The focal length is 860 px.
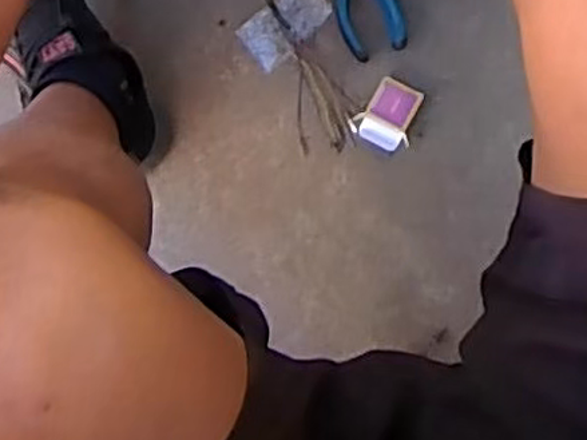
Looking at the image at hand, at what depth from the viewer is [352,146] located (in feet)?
2.50

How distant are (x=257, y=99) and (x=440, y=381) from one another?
0.34 m

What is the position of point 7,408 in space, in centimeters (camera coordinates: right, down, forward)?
(-9.4, 6.1, 28.2)

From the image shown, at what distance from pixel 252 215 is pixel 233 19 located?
0.584 feet

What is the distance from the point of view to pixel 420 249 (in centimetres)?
76.2

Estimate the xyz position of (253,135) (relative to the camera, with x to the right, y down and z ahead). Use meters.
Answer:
(-0.037, -0.076, 0.773)

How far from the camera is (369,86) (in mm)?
755

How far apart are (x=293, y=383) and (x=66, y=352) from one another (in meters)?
0.16

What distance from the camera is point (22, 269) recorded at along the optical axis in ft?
0.97

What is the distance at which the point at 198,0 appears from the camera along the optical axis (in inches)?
30.12

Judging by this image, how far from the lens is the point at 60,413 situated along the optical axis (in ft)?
0.95

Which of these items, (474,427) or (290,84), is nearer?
(474,427)

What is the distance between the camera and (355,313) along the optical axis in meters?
0.76

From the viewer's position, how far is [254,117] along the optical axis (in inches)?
30.38

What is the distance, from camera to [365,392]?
0.52 metres

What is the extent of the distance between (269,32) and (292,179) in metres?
0.13

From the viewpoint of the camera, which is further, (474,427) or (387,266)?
(387,266)

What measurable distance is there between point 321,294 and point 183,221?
0.459 feet

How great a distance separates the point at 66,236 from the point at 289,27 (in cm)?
48.7

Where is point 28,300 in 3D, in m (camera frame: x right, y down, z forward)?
(-0.090, 0.027, 0.290)
